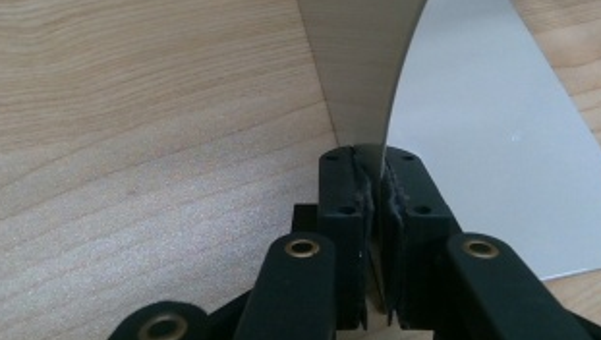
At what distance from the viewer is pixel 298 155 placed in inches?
4.76

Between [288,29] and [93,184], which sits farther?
[288,29]

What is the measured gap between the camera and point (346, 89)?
97mm

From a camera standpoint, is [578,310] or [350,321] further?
[578,310]

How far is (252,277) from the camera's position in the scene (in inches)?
4.03

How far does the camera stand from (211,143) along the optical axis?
12.1 cm

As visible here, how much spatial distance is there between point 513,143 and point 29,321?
13.7 cm

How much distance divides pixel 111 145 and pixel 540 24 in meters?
0.162

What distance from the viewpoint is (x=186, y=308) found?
2.45 inches

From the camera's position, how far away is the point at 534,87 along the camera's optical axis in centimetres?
14.2

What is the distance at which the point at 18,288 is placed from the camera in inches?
3.84

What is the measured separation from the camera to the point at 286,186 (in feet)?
0.379

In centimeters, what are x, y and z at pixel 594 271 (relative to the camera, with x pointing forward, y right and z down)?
(10.9, 8.0, 2.8)

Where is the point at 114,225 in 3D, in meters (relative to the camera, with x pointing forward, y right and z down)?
(0.107, -0.046, 0.014)

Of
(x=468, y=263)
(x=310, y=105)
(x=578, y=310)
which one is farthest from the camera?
(x=310, y=105)

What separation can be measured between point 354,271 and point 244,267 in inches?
1.46

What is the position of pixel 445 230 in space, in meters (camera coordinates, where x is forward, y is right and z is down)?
(0.074, 0.026, 0.011)

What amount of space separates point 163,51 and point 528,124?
0.399 ft

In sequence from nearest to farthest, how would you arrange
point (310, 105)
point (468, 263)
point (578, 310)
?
point (468, 263)
point (578, 310)
point (310, 105)

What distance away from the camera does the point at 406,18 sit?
0.068m

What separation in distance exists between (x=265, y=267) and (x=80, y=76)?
3.83 inches

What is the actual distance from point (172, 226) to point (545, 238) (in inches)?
3.96

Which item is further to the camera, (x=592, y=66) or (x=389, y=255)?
(x=592, y=66)
